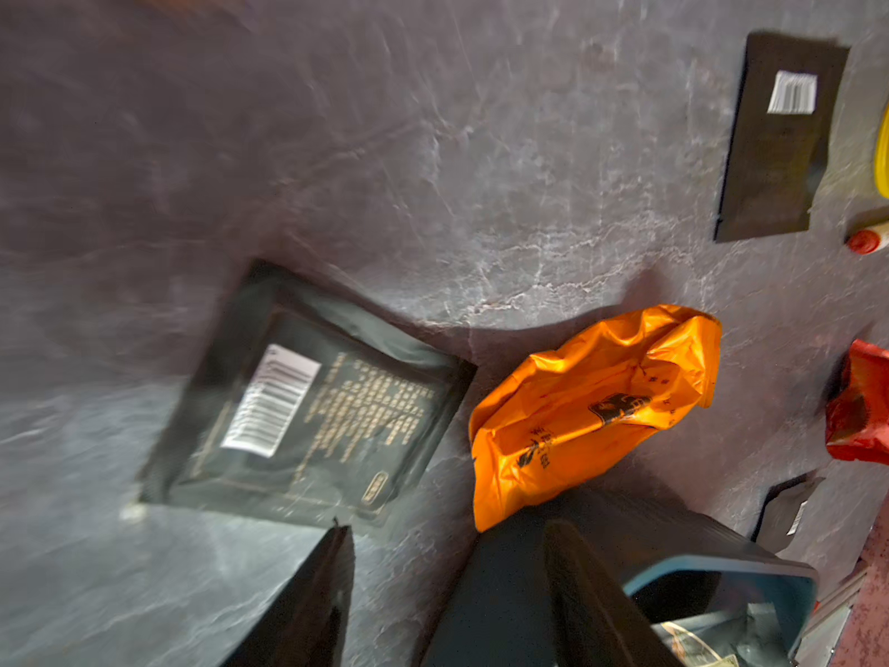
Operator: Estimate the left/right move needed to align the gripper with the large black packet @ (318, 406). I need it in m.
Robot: left by 0.046 m
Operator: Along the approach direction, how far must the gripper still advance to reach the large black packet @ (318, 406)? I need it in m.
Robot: 0.044 m
